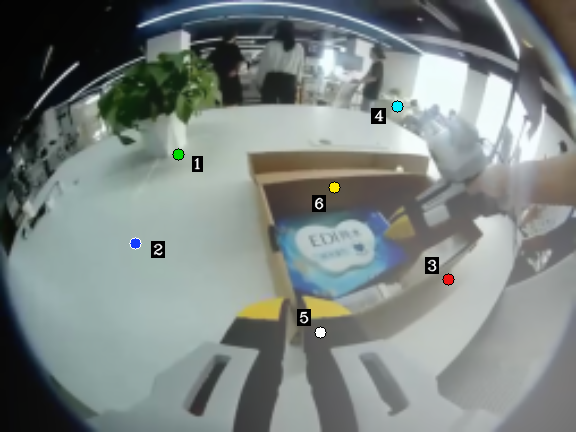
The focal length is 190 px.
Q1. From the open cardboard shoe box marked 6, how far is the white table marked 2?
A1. 319 mm

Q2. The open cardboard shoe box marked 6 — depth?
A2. 237 mm

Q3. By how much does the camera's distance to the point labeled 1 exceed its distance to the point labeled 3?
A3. 218 mm

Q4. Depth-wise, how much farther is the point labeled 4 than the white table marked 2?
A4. 2993 mm

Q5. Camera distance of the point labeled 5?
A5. 74 mm

